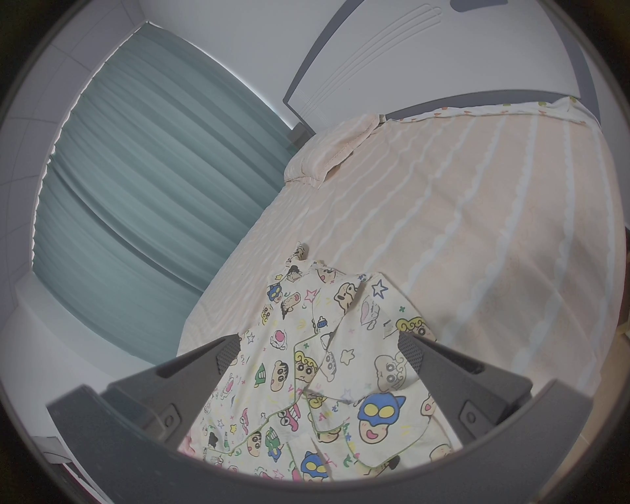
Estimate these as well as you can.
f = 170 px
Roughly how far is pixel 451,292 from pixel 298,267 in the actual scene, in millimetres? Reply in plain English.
The distance separating pixel 451,292 and pixel 298,267 is roughly 295 millimetres.
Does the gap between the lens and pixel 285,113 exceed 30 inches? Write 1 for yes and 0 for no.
1
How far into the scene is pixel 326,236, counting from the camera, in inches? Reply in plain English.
In camera coordinates, pixel 326,236 has a depth of 15.7 inches.
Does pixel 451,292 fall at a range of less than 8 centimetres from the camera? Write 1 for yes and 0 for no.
0
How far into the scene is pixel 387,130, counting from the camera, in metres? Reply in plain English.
From the viewpoint of this photo, pixel 387,130 is 0.521 metres away.
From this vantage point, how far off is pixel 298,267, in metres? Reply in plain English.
In this image, the depth of pixel 298,267 is roughly 0.380 metres.
